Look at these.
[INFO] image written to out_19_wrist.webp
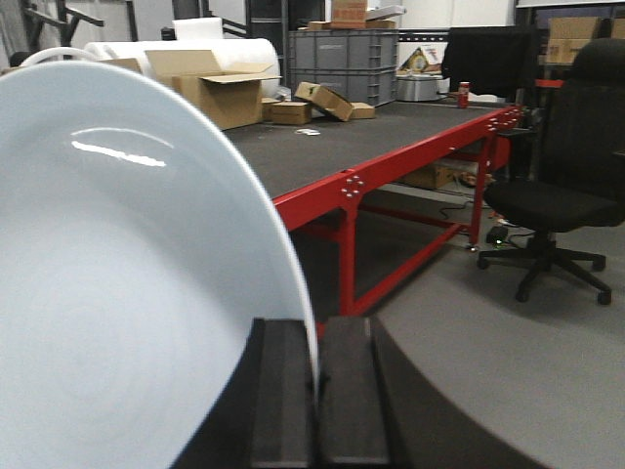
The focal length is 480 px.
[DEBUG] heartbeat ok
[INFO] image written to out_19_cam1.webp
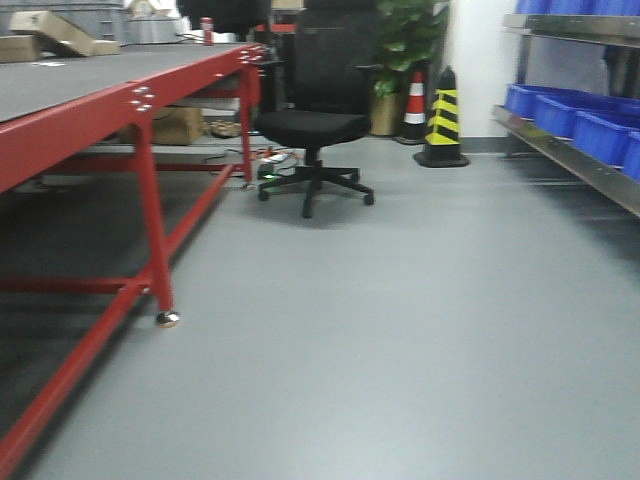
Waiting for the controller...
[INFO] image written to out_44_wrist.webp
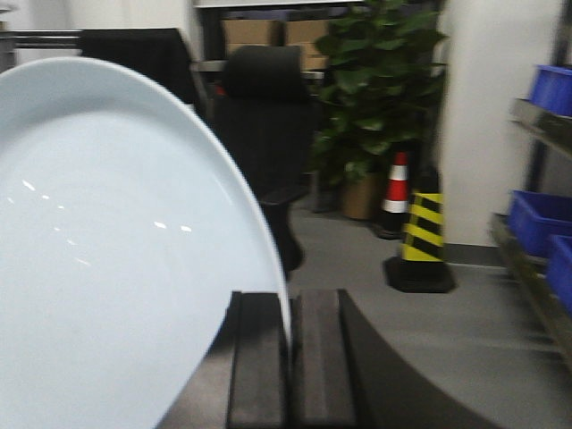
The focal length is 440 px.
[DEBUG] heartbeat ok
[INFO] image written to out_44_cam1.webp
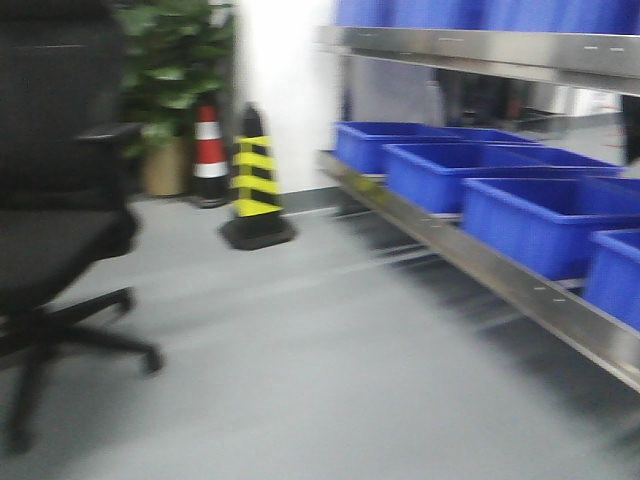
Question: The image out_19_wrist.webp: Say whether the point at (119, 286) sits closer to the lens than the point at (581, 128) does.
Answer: yes

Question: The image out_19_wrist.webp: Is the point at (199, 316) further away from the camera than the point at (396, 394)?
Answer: yes

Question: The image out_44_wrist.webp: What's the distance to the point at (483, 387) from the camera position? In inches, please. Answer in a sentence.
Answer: The camera sees the point at (483, 387) at a depth of 58.0 inches.

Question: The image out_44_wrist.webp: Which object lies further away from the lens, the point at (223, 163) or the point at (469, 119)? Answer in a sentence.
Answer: Ranking the point at (223, 163) and the point at (469, 119) by depth, the farther comes out as the point at (469, 119).

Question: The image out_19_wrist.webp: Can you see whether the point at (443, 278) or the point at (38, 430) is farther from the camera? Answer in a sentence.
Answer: Between the point at (443, 278) and the point at (38, 430), the more distant from the lens is the point at (443, 278).

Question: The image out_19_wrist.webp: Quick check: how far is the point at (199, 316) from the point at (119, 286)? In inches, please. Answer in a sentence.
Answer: The point at (199, 316) and the point at (119, 286) sit about 1.2 inches from each other.

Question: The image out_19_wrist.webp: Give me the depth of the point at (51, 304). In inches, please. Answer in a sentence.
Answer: By my estimate, the point at (51, 304) is 6.6 inches from the camera.

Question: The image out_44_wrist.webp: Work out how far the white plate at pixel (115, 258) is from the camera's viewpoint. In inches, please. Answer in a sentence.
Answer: The estimated depth of the white plate at pixel (115, 258) from the camera is 6.1 inches.

